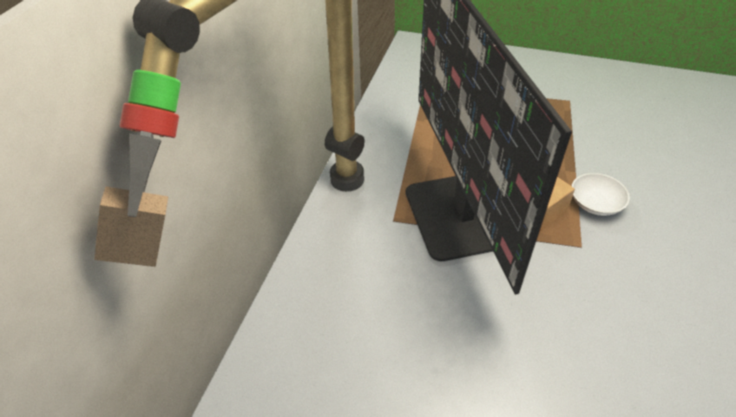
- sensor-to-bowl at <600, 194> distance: 1.166 m
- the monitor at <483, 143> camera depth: 0.886 m
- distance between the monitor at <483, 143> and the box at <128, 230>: 0.558 m
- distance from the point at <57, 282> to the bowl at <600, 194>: 1.034 m
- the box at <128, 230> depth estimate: 0.713 m
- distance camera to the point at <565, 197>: 1.077 m
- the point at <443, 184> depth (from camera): 1.189 m
